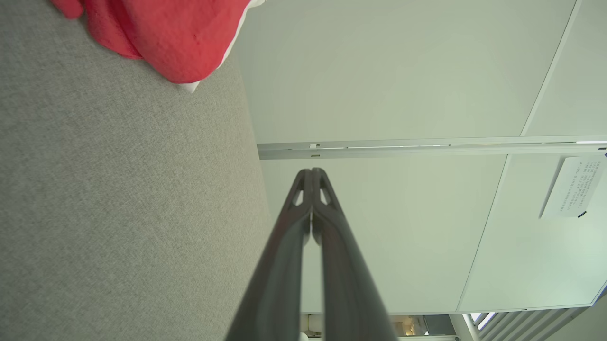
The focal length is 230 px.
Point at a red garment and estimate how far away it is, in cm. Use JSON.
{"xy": [171, 32], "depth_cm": 16.2}
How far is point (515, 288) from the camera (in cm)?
118.0
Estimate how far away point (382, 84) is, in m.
0.738
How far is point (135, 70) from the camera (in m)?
0.179
